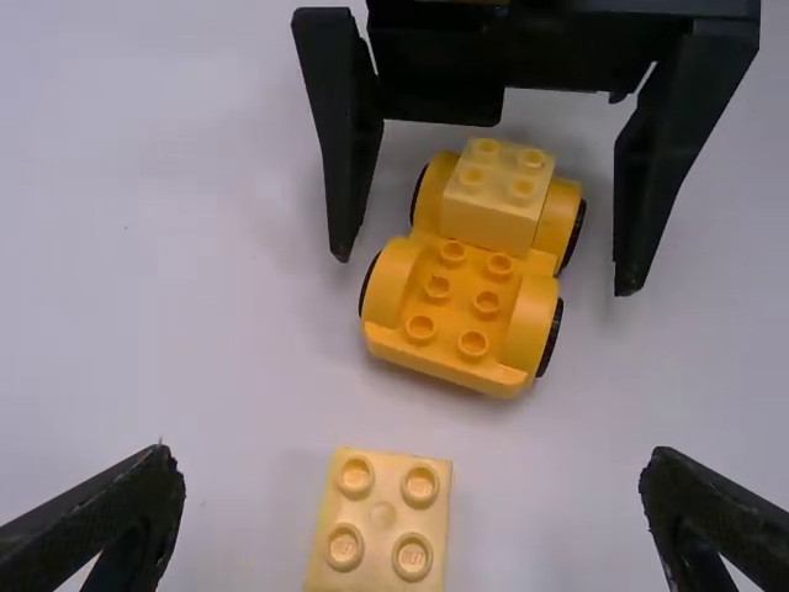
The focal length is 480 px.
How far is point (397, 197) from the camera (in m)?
0.211
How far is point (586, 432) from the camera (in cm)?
15.0
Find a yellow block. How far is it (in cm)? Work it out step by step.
Position in the image: (385, 512)
Edge pixels: (320, 519), (446, 529)
Size in pixels = sqrt((446 - 320)**2 + (529 - 519)**2) = 126 px
Physical size ~ 3.1 cm
Depth = focal length * physical size / size in pixels = 480 * 3.1 / 126 = 11.8 cm
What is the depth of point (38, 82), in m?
0.264
